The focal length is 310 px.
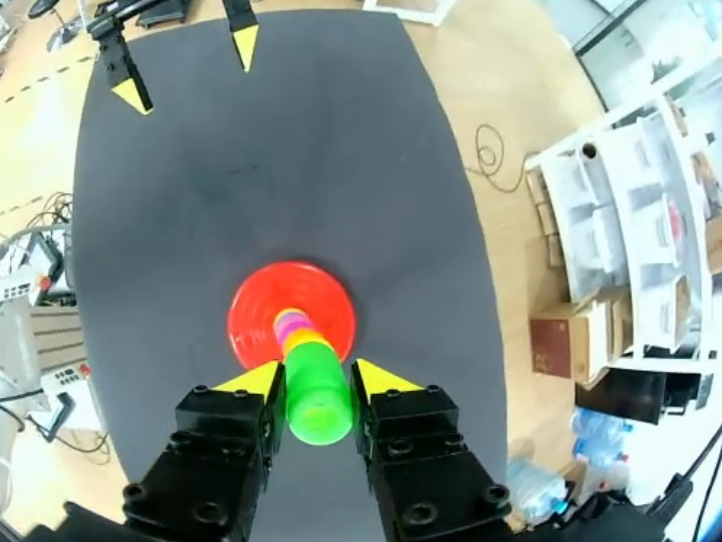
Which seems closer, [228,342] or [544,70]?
[228,342]

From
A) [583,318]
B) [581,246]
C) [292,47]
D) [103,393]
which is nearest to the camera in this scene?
[103,393]

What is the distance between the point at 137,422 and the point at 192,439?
44.1cm

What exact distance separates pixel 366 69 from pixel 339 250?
334 millimetres

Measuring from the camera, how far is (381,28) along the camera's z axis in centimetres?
47.8

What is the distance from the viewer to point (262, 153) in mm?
413

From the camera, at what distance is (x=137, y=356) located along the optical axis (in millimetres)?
348

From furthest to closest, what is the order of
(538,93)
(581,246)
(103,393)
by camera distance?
1. (538,93)
2. (581,246)
3. (103,393)

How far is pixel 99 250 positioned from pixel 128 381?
0.205 metres

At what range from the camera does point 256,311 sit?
0.377 m

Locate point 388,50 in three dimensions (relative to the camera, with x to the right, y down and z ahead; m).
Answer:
(0.065, -0.419, 0.476)

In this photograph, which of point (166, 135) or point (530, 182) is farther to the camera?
point (530, 182)

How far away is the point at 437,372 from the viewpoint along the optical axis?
1.503 feet

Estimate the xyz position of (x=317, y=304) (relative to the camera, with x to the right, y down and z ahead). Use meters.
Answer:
(-0.057, 0.044, 0.400)

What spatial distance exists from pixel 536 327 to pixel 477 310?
113.6cm

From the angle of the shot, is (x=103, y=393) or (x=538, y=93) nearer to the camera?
(x=103, y=393)

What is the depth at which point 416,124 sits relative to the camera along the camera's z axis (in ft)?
1.566

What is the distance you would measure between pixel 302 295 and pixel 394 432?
1.077ft

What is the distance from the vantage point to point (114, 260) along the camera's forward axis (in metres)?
0.346

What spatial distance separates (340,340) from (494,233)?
1208mm

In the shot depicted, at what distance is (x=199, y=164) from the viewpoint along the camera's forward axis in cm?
38.9

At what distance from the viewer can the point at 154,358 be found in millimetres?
355

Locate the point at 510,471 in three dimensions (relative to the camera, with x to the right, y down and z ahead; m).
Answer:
(0.880, 1.141, 1.321)
